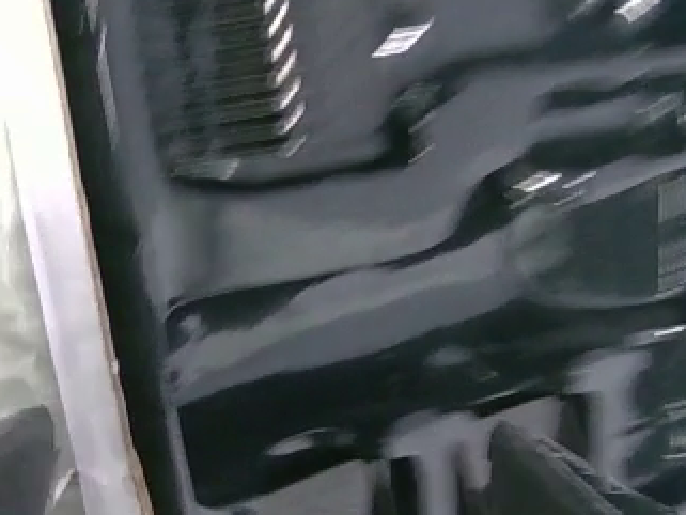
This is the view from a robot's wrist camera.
Seen from the camera, the spot at pixel (302, 315) lies at a depth of 18 cm.
The 3D distance between the spot at pixel (334, 477) and the spot at pixel (676, 492) comes to 12 cm.
Relative to the camera, the spot at pixel (274, 255) sits at a depth of 18 cm.
The Euclidean distance from the spot at pixel (67, 340) to the spot at pixel (302, 315) measures 6 cm.
